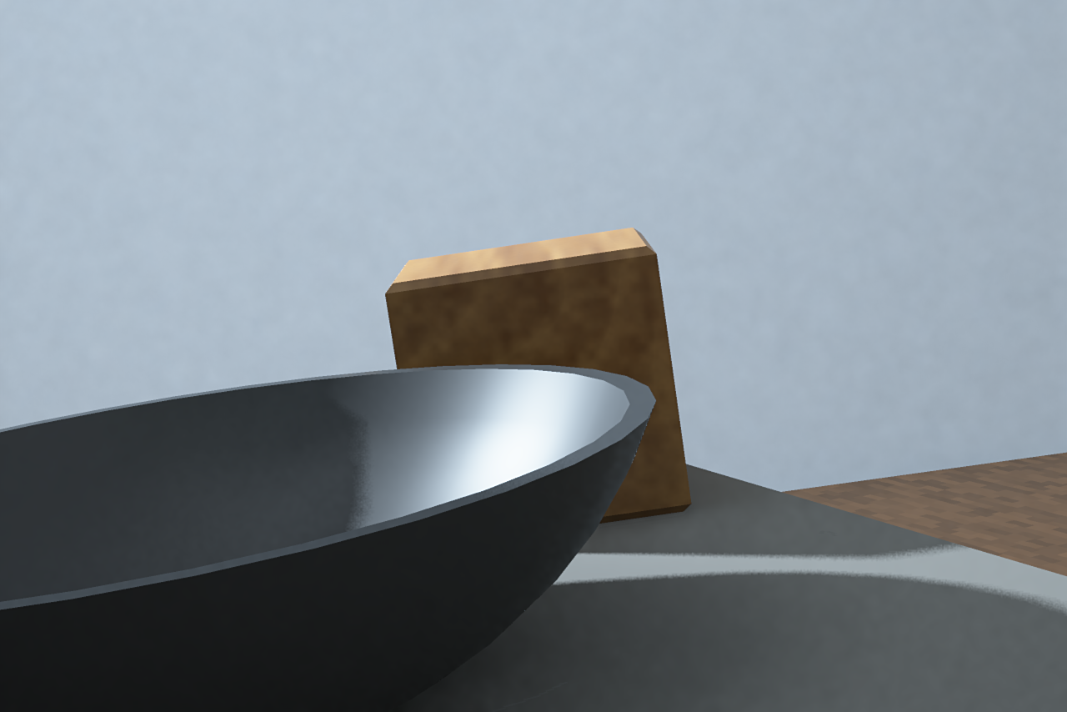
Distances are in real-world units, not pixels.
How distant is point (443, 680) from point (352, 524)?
46 mm

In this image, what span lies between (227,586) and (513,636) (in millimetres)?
75

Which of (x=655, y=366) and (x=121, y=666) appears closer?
(x=121, y=666)

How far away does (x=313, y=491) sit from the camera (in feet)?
0.885

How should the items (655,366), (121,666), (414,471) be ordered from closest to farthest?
(121,666), (414,471), (655,366)

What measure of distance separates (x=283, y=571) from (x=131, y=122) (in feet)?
10.284

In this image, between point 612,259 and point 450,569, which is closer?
point 450,569

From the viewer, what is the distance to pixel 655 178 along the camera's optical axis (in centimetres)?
319.9

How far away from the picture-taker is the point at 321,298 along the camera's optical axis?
127.66 inches

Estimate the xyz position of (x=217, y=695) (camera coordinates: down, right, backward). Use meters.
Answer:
(0.031, -0.029, -0.176)

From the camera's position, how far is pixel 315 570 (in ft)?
0.559

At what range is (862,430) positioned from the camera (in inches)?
127.98

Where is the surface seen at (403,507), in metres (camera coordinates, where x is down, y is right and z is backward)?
(0.021, -0.018, -0.261)

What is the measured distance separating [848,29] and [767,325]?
504 mm

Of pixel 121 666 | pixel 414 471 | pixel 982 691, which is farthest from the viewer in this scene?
pixel 414 471

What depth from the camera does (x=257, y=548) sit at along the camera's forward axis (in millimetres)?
266

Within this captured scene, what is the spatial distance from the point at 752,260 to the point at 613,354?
2.956m

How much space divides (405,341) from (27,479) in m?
0.057

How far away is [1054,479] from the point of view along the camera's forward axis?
10.072ft

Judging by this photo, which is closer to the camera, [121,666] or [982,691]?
[121,666]

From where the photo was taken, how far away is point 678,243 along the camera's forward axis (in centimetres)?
321.4

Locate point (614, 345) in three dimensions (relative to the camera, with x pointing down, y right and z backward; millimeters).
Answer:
(-2, 12, -284)

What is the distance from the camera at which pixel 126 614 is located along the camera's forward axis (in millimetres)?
166
